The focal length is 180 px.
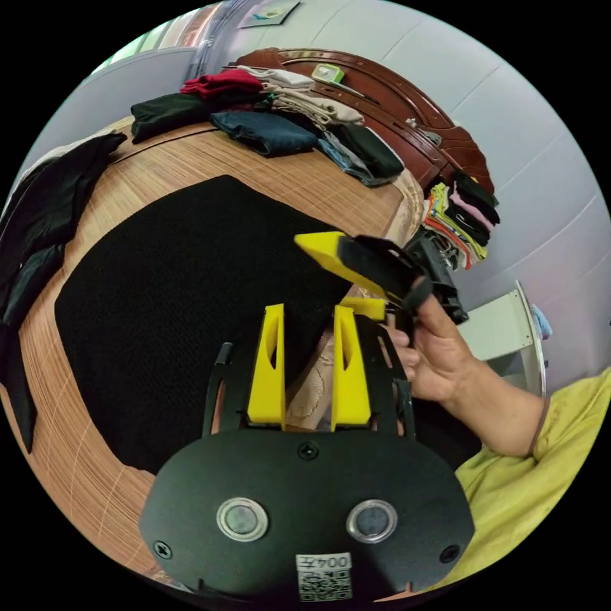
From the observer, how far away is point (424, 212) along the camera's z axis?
2.970ft

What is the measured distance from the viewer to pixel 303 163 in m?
0.578

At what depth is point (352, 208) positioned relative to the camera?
54.4 cm

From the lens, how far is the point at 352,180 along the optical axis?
2.183 feet

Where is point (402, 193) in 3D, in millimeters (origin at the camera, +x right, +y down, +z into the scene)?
(573, -710, 854)

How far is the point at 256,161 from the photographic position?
480 mm

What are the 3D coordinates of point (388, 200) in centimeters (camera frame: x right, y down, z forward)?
(39.5, -54.0, 72.4)

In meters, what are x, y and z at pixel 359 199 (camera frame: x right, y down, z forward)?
(0.199, -0.428, 0.595)

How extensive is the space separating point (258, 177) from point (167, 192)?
0.885 feet

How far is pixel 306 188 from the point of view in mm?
500

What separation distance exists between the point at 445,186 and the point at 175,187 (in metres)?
1.463

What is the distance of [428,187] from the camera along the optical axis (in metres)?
0.904

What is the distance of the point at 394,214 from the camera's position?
0.666m

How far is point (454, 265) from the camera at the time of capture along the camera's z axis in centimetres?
98.4
